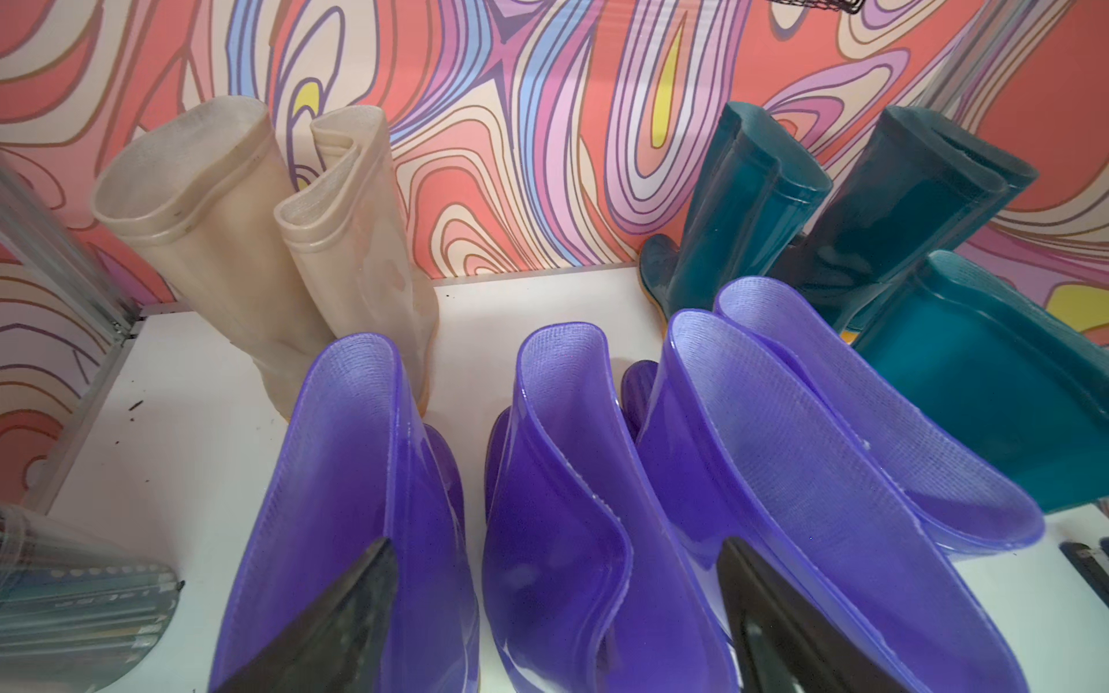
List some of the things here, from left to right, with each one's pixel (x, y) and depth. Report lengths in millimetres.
- beige rubber boot: [196, 196]; 235 mm
- beige rubber boot: [343, 232]; 244 mm
- teal rubber boot: [756, 186]; 361 mm
- purple rubber boot: [966, 505]; 170 mm

